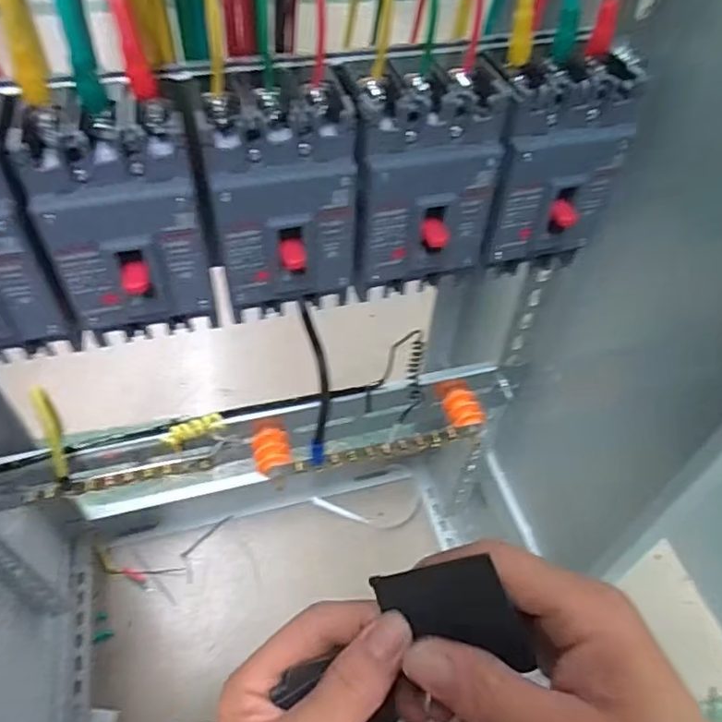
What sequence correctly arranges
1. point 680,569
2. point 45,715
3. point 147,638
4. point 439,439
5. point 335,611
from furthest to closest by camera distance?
point 680,569 > point 147,638 > point 45,715 > point 439,439 > point 335,611

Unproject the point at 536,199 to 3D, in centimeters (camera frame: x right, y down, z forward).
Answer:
(10.2, -9.4, 34.2)

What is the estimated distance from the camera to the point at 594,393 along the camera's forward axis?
628 millimetres

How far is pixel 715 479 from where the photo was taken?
841 mm

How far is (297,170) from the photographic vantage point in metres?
0.29

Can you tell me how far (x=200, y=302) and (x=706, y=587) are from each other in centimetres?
89.7

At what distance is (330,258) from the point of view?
0.34m

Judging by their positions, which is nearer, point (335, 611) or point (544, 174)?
point (335, 611)

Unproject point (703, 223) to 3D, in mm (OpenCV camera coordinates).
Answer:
(278, -112, 484)

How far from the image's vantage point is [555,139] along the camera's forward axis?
1.056 ft

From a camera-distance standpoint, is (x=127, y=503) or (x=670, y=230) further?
(x=127, y=503)

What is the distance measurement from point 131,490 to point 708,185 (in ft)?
2.87

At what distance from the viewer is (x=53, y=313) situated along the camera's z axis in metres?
0.31

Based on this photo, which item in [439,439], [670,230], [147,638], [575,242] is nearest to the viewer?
[575,242]

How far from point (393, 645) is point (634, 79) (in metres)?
0.31

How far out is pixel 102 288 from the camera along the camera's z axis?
0.31 meters

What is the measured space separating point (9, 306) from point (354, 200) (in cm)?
18.6

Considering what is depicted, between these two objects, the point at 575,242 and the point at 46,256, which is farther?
the point at 575,242

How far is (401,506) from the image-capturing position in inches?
37.97

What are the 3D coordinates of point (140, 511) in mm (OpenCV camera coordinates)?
(-349, 238, 926)

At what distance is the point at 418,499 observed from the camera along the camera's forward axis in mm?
974

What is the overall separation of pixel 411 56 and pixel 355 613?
0.941ft

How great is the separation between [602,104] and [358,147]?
5.54 inches
